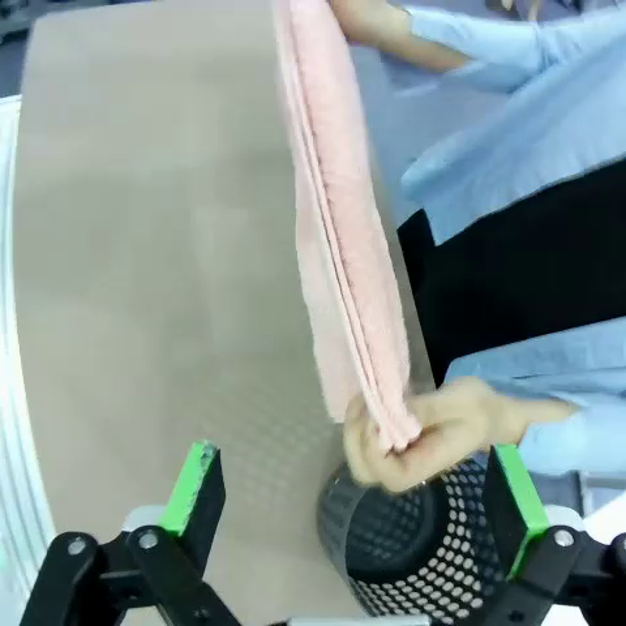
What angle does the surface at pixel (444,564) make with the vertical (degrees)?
17
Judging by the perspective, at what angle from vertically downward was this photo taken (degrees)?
20
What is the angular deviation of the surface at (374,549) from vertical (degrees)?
87
